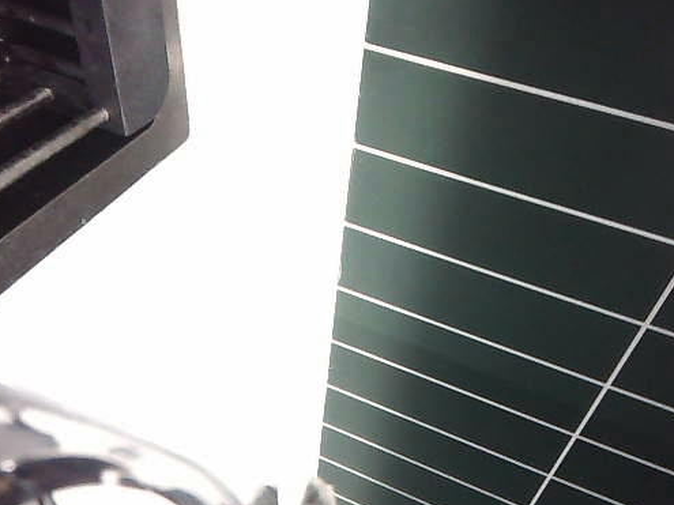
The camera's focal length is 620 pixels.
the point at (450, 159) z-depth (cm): 43
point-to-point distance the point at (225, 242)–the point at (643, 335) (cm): 32
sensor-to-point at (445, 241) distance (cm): 48
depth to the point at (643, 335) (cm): 46
